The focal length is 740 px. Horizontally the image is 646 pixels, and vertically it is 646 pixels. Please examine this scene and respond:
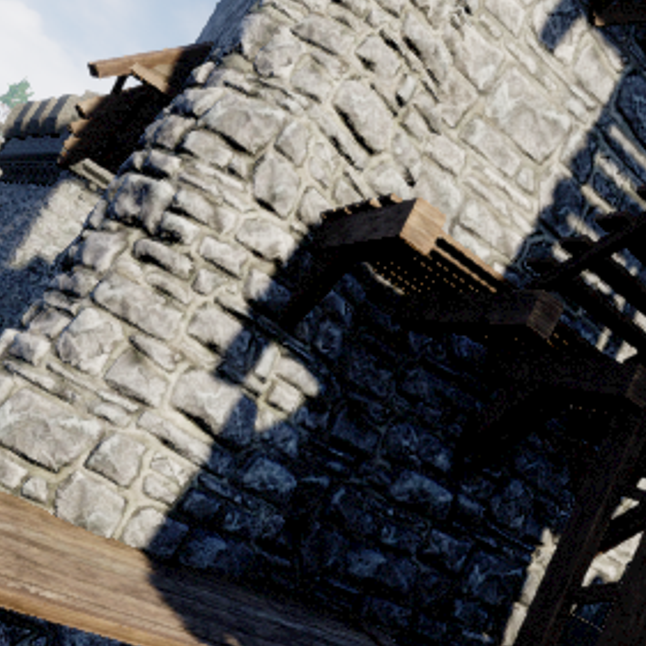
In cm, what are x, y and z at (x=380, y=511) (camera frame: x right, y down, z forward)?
(64, 206, 789)

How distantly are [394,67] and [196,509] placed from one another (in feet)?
16.0

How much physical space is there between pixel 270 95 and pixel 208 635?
494cm

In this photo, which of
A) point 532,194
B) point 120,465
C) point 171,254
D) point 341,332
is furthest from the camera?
point 532,194

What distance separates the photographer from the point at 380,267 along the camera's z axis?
7906 mm

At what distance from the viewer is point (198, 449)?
6.81 metres

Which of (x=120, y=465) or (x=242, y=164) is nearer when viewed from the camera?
(x=120, y=465)

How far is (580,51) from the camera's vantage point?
361 inches

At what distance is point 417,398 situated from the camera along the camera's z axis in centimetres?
818

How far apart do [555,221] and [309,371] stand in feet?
12.7

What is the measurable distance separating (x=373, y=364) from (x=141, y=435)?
2.57 meters

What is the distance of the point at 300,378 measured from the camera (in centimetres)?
744

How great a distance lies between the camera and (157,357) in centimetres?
686

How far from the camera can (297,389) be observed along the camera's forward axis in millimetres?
7443

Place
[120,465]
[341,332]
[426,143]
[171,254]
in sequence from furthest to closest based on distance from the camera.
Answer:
[426,143] → [341,332] → [171,254] → [120,465]

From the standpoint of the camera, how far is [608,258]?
581 centimetres

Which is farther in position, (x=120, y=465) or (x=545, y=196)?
(x=545, y=196)

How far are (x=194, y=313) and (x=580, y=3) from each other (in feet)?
20.4

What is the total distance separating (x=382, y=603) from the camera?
25.6 ft

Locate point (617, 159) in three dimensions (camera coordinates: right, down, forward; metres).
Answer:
(3.90, -2.16, 9.43)

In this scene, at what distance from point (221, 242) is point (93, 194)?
2853 centimetres

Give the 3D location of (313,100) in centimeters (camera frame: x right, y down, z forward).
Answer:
(-3, -214, 752)

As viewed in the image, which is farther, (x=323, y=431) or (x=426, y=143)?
(x=426, y=143)
